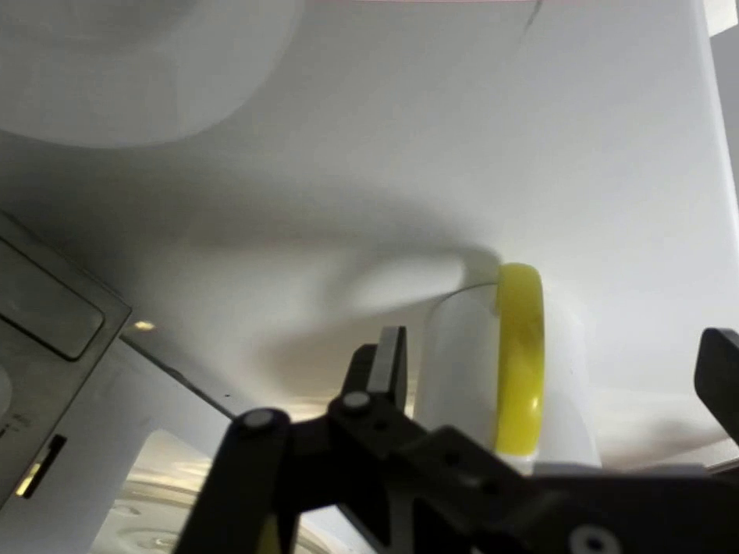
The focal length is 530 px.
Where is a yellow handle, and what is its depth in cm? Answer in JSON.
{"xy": [520, 359], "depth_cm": 17.9}
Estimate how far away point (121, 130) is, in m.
0.186
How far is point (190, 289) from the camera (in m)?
0.268
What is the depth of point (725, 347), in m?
0.147
